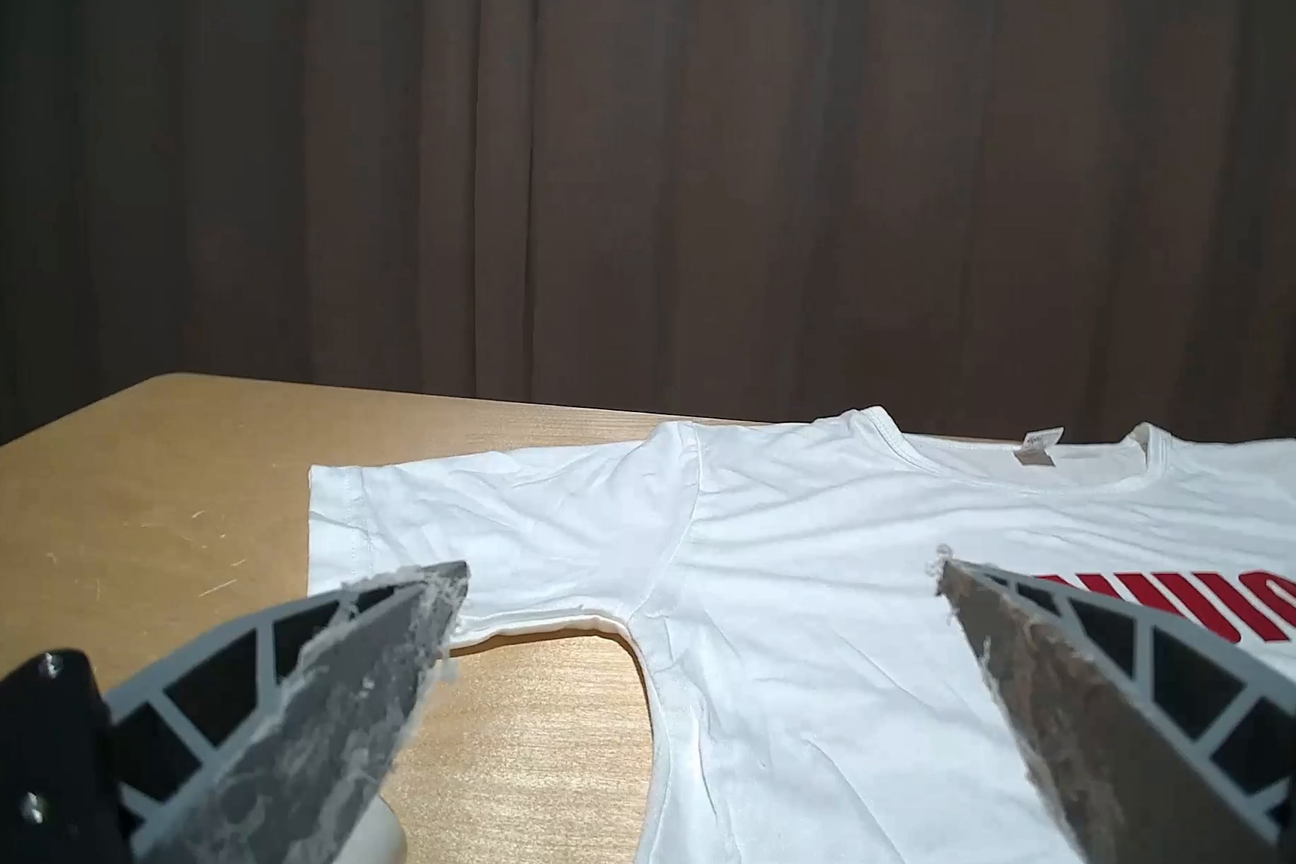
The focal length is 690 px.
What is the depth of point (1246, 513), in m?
0.393
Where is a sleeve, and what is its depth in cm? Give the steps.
Position in the image: (564, 535)
Endpoints: (309, 564), (690, 519)
Size in pixels = √((690 - 309)² + (564 - 519)²) = 384 px
Real size ≈ 16.6 cm
Depth = focal length · real size / size in pixels = 690 · 16.6 / 384 = 29.8 cm
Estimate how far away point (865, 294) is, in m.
1.061
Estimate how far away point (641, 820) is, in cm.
17.7
